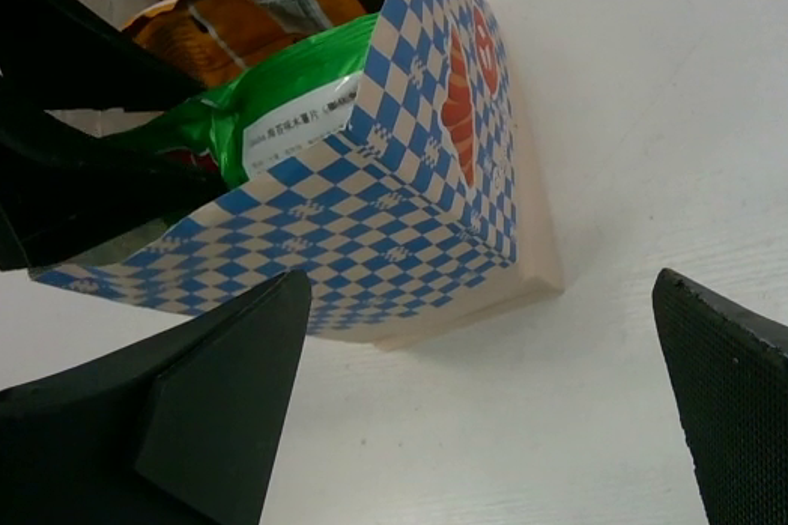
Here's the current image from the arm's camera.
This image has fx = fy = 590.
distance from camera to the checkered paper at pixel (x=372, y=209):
0.233 m
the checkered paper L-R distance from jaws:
0.042 m left
